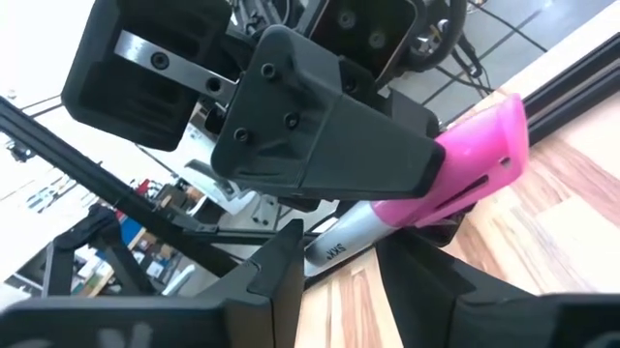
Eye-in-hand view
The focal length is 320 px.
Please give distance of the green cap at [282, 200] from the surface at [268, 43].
Green cap not visible
Point to the pink cap.
[484, 154]
In the actual world, the surface at [243, 258] is how far from the surface at [124, 108]?
About 54.7 centimetres
